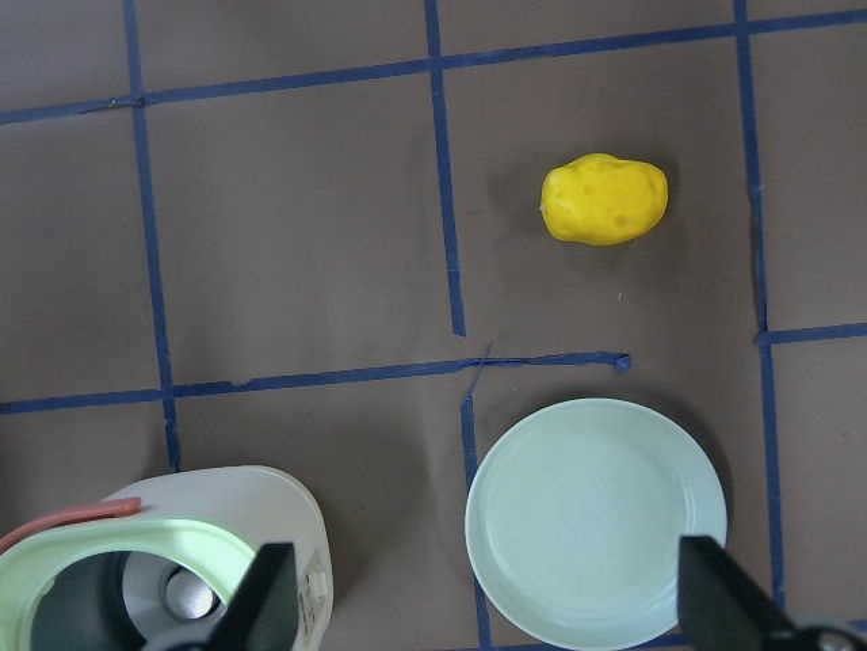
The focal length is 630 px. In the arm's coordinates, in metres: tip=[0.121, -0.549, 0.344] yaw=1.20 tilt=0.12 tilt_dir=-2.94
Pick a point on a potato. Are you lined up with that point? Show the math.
Potato: at (603, 200)
Spot straight below the gripper: (480, 399)
Offset right in the image ≈ 0.088 m
Offset up in the image ≈ 0.145 m
Image right, in the arm's axes = (cos(yaw), sin(yaw)) = (cos(1.20), sin(1.20)) = (0.362, 0.932)
Image up, in the arm's axes = (-sin(yaw), cos(yaw)) = (-0.932, 0.362)
Move = offset right × image right + offset up × image up = 0.088 × (0.362, 0.932) + 0.145 × (-0.932, 0.362) = (-0.103, 0.135) m
Goal = tip + move = (0.121, -0.549) + (-0.103, 0.135) = (0.018, -0.414) m
Distance to move = √((-0.103)² + 0.135²) = 0.170 m
Lined up (within 0.02 m)? 0.170 ≥ 0.02, so no
